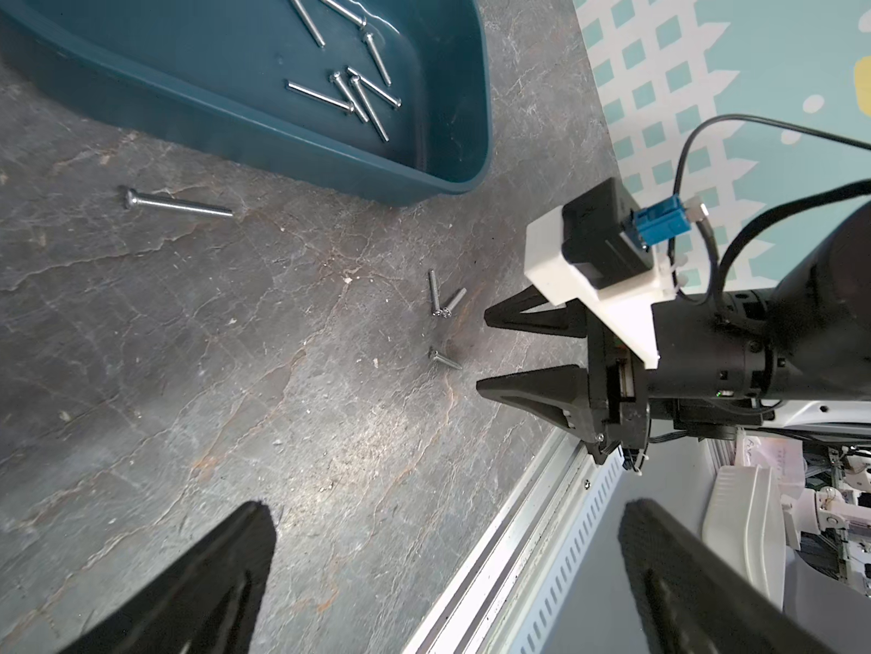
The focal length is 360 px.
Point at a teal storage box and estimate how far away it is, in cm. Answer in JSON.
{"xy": [253, 130], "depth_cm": 15.0}
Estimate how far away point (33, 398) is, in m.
0.140
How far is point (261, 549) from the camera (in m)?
0.092
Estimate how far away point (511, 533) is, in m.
0.313
